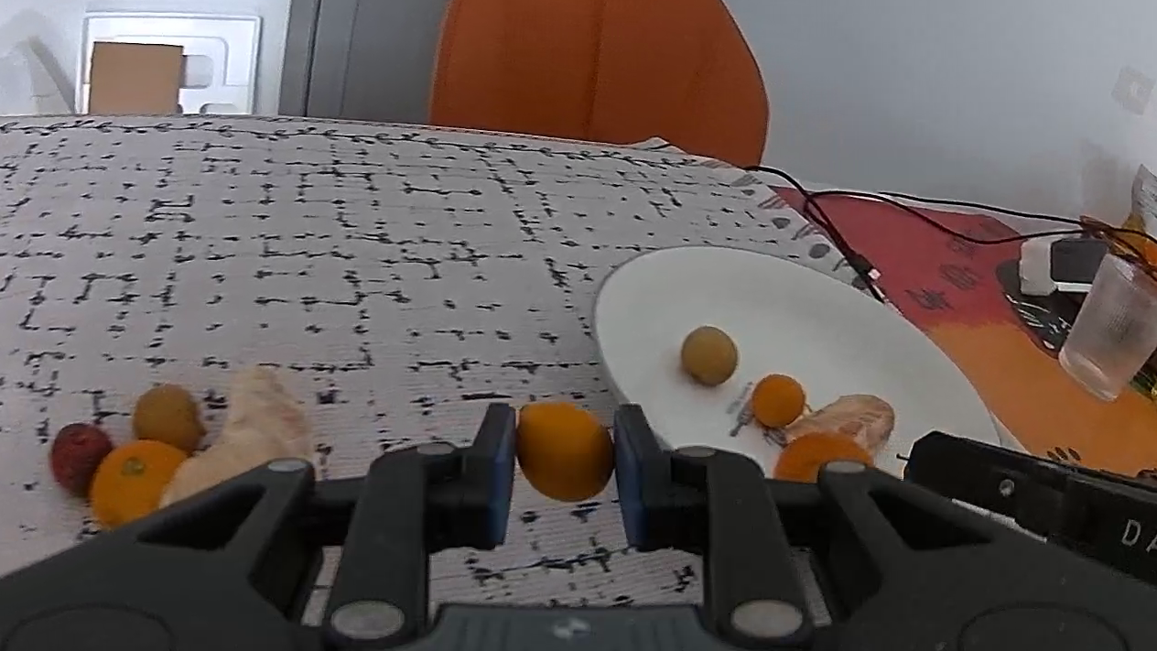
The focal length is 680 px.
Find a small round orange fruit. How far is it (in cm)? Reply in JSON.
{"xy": [567, 455], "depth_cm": 12.9}
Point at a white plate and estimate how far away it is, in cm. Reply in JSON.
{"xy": [791, 319], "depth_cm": 35.9}
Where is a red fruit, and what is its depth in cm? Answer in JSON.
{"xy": [79, 447], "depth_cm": 17.2}
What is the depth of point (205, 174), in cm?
37.1
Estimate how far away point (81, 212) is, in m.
0.301
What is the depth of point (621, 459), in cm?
12.1
